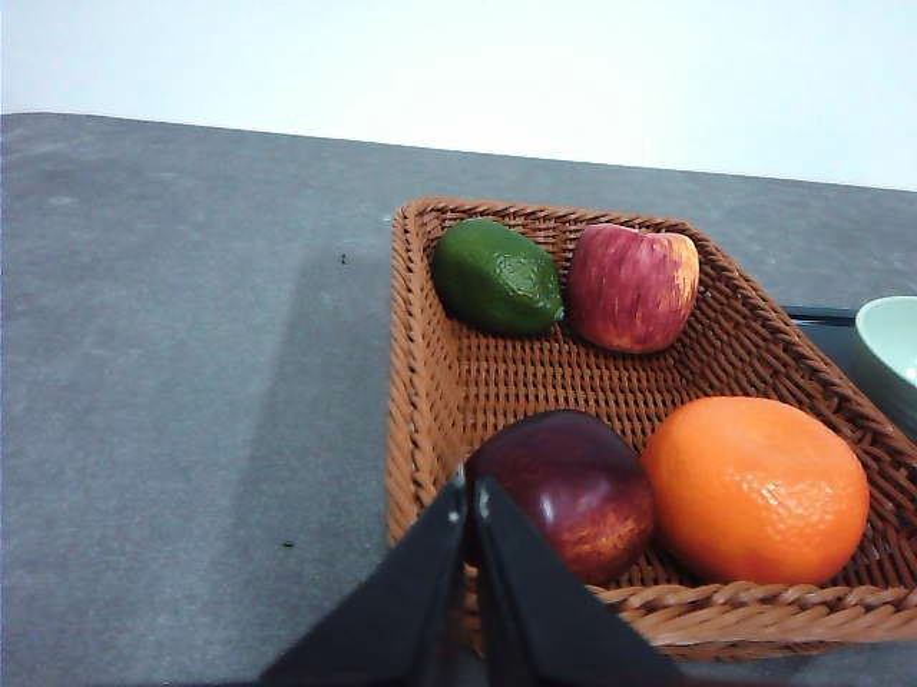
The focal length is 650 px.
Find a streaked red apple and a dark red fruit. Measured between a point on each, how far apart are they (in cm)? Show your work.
Streaked red apple: at (631, 285), depth ~ 33.7 cm
Dark red fruit: at (565, 493), depth ~ 19.9 cm
Offset across the image ~ 9.2 cm
Depth offset = 33.7 - 19.9 = 13.8 cm
Distance = sqrt(offset across the image**2 + depth offset**2) = sqrt(9.2**2 + 13.8**2) = 16.6 cm
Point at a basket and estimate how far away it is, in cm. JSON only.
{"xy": [407, 371], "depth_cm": 24.5}
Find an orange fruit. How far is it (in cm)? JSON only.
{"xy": [755, 490], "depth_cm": 21.3}
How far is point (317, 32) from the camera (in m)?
0.631
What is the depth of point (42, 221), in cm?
45.2
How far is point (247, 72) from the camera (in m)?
0.646
